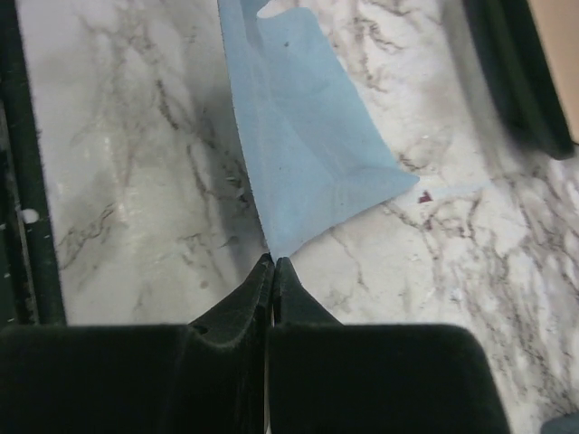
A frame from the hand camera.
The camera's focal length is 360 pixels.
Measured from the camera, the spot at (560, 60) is 0.239 meters away.
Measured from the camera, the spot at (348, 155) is 0.211 meters away.
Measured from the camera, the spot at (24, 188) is 0.186 meters away.
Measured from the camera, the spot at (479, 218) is 0.222 meters away.
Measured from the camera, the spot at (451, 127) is 0.225 meters away.
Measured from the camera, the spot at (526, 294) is 0.221 meters away.
